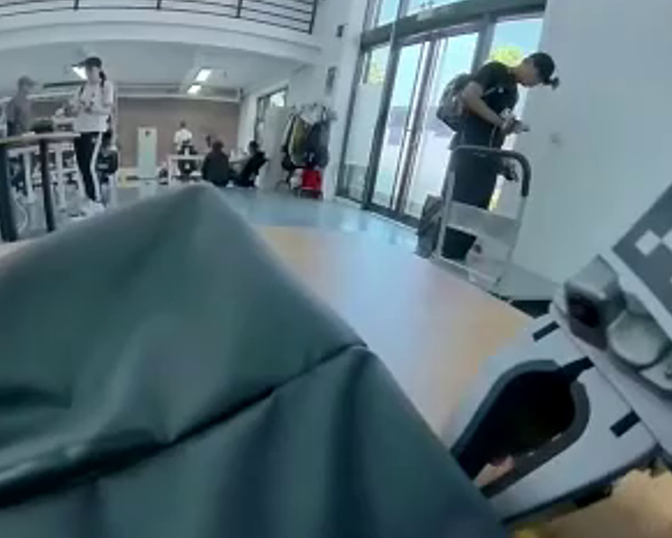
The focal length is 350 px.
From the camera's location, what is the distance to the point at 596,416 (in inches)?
4.45

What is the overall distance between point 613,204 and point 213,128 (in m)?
6.420

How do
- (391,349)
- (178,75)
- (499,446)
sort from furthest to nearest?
(178,75)
(391,349)
(499,446)

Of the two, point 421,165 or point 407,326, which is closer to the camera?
point 407,326

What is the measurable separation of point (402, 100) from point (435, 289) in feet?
15.870

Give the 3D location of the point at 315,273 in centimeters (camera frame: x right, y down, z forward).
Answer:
(-3.3, 0.7, 55.9)

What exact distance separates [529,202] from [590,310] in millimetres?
3062

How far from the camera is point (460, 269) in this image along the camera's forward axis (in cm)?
201.8

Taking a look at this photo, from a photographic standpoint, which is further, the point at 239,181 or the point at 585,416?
the point at 239,181

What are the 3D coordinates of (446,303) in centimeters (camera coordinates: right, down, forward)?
(17.1, 4.9, 52.4)

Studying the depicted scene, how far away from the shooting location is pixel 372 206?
17.315 feet

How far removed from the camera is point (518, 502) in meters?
0.117

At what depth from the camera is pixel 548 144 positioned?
2.607 m

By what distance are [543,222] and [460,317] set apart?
265.7cm

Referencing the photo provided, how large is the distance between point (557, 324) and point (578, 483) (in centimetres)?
8.1

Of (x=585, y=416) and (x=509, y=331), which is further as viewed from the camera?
(x=509, y=331)

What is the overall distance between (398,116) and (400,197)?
1.161m

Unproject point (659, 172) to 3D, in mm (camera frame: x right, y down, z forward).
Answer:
(2072, -802, 1842)

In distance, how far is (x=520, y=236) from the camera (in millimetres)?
2807

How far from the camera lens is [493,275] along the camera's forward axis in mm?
1995

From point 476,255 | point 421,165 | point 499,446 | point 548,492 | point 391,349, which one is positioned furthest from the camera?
point 421,165

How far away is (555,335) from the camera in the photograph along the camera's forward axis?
151mm

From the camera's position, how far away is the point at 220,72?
20.155 ft
